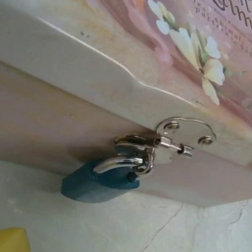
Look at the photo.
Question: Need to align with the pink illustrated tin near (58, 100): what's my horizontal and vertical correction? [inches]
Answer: left by 0.9 inches; up by 1.8 inches

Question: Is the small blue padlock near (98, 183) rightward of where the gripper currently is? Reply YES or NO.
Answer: NO

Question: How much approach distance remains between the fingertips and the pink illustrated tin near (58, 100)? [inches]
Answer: around 0.3 inches

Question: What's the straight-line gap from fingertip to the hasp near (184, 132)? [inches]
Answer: around 1.5 inches

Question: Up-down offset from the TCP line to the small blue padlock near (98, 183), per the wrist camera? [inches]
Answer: up by 0.3 inches

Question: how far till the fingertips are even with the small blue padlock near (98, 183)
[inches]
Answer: around 1.0 inches

